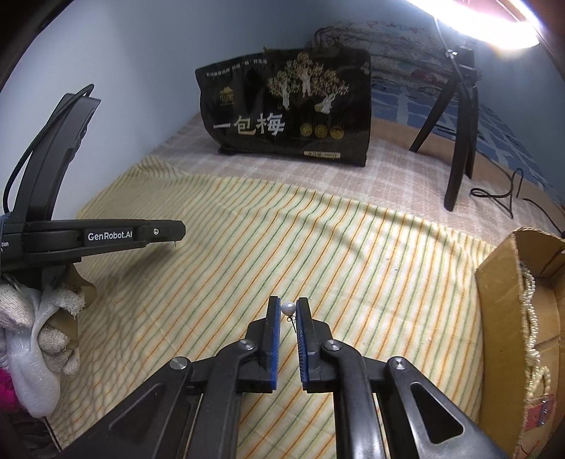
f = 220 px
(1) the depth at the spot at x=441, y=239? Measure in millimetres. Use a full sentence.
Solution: Seen from the camera, the spot at x=441, y=239 lies at a depth of 166 mm.
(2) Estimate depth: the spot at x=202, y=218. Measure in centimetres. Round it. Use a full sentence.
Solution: The distance between the lens and the spot at x=202, y=218 is 23 cm.
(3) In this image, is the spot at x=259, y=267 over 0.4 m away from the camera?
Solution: nope
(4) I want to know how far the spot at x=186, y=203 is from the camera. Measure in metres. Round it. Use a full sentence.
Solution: Relative to the camera, the spot at x=186, y=203 sits at a depth of 0.24 m.
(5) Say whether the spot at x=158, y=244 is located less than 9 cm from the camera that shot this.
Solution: nope
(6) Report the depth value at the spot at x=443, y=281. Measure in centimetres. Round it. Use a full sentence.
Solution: The camera sees the spot at x=443, y=281 at a depth of 15 cm.
